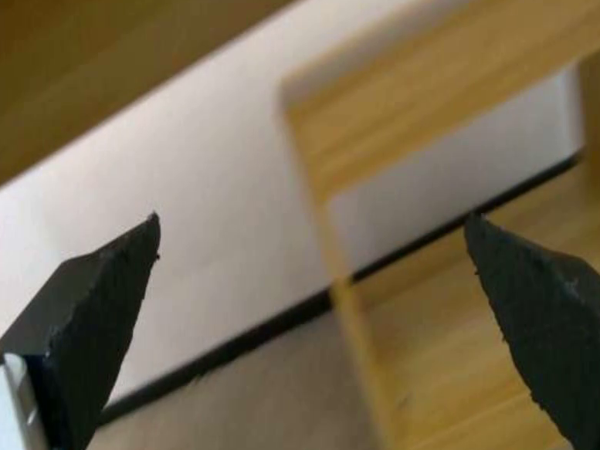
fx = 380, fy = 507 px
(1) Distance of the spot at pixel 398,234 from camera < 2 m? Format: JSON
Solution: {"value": true}
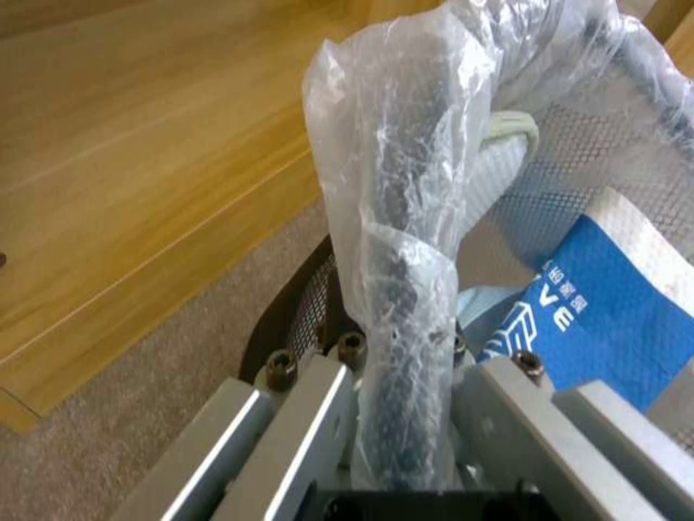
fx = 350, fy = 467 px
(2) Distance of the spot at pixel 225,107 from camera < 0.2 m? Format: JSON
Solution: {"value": false}
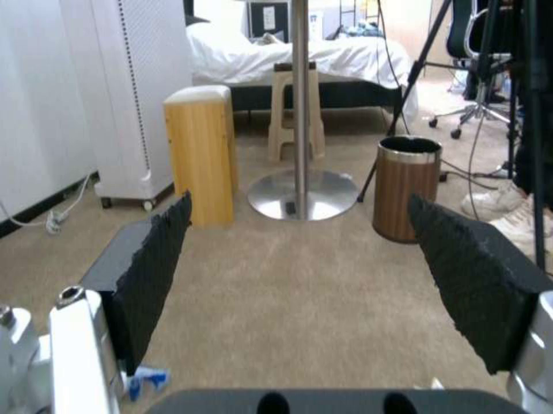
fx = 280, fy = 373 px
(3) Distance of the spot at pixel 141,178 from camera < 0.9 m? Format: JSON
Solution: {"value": false}
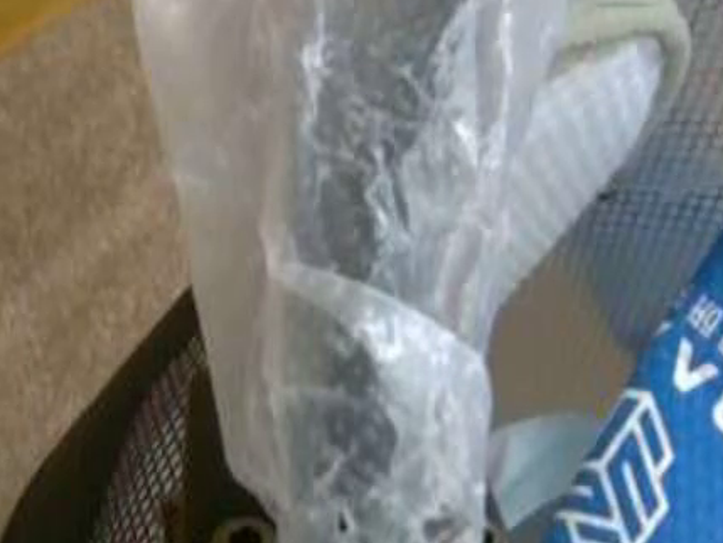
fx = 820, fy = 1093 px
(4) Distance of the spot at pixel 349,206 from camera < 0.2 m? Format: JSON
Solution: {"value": true}
